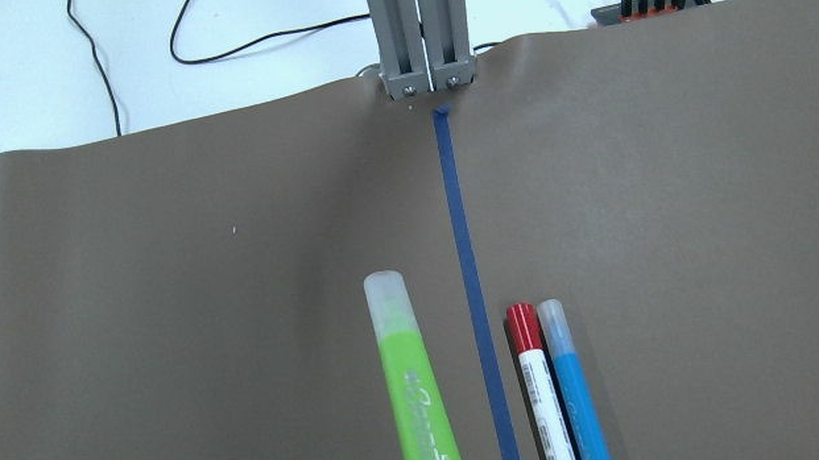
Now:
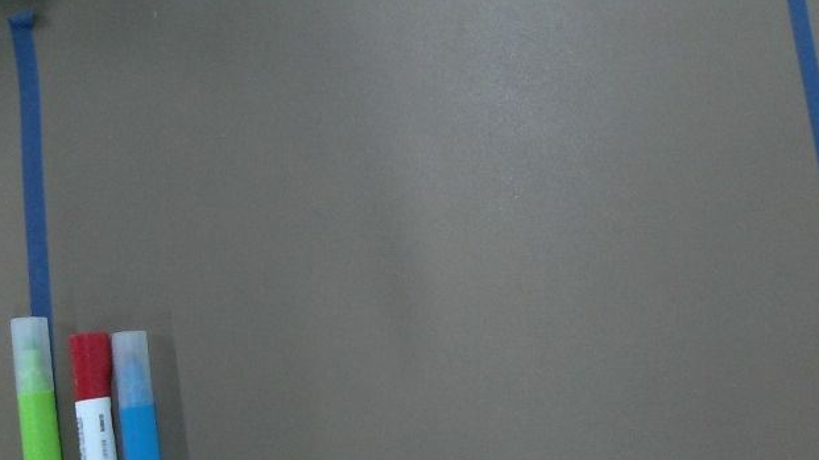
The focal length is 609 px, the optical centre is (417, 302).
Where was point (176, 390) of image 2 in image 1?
[589, 346]
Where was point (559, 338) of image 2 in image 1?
out of view
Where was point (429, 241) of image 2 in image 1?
[771, 221]
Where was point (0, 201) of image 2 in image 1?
[435, 226]
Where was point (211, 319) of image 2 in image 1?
[608, 292]
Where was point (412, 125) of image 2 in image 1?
[735, 144]
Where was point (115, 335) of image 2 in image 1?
[541, 304]
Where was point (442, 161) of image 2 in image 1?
[766, 164]
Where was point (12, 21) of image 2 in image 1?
[437, 111]
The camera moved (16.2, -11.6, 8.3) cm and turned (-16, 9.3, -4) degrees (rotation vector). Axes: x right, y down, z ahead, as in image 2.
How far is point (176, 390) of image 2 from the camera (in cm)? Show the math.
Same point in image 1: (589, 346)
Lens distortion: small
With the camera's turn undone = (589, 346) rotated by (16, -9.3, 4) degrees = (490, 184)
Disparity in x = 490 - 176 = 314 px
Pixels from centre = 490 - 417 = 73 px
Depth = (focal length * move right - pixels from centre * move ahead) / disparity = (609 * 16.2 - 73 * 8.3) / 314 = (9865.8 - 605.9) / 314 = 9259.9 / 314 = 29.5 cm
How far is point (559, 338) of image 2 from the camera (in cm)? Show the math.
Same point in image 1: out of view, so can't triangulate
Estimated depth: about 30.1 cm
